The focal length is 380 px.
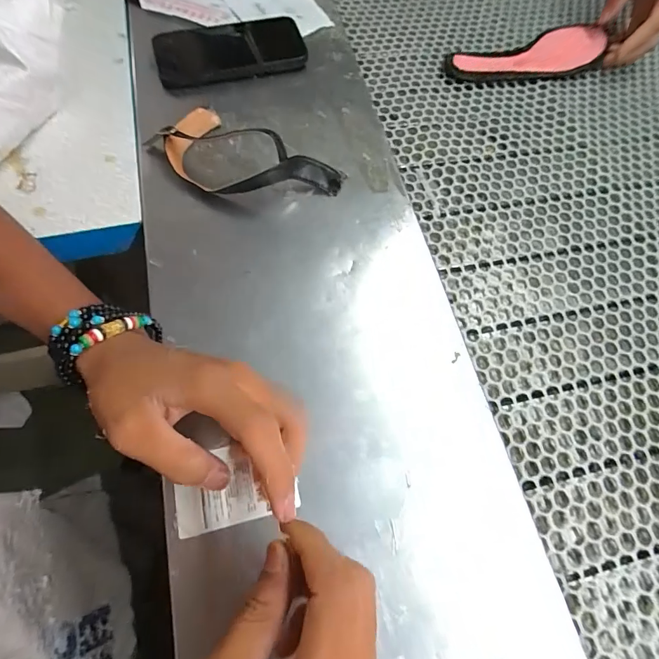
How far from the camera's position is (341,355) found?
11.85 inches

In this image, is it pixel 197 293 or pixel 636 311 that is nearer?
pixel 197 293

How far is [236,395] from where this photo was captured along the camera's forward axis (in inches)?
7.75

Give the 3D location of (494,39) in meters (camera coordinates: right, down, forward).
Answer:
(0.230, -0.404, 0.532)

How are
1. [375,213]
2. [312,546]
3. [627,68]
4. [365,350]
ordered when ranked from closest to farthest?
1. [312,546]
2. [365,350]
3. [375,213]
4. [627,68]

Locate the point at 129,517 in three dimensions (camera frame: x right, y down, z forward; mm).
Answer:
(-185, 174, 354)

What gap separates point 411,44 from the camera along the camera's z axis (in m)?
0.511

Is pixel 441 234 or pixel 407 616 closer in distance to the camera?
pixel 407 616

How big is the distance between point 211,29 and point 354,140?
0.720 feet

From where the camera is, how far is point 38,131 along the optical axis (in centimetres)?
37.1

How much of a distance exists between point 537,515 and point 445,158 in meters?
0.359

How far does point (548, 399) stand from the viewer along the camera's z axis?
0.332 m

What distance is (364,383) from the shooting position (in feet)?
0.967

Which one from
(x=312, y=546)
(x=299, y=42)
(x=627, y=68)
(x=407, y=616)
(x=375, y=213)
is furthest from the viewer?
(x=627, y=68)

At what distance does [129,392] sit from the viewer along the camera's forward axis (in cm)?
20.4

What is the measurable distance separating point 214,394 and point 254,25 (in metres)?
0.447

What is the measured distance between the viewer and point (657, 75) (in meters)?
0.508

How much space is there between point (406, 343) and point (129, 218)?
0.869 feet

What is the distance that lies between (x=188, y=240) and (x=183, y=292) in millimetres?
50

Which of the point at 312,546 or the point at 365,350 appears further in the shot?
the point at 365,350

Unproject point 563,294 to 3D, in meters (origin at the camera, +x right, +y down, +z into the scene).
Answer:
(0.229, -0.034, 0.374)

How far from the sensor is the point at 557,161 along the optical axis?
43.8cm

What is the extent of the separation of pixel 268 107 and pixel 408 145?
0.518 feet
